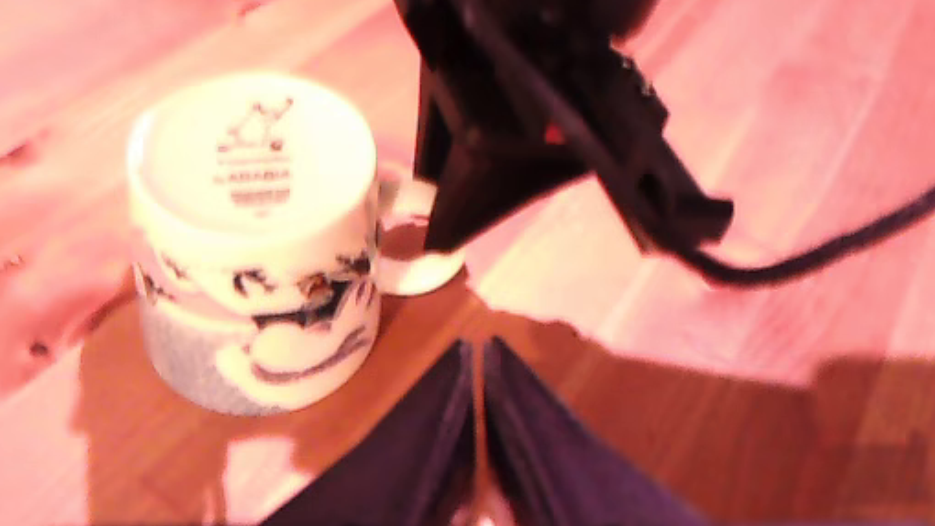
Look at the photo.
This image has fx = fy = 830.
1. I'd like to know the width of the cup. [inches]
~4.2in
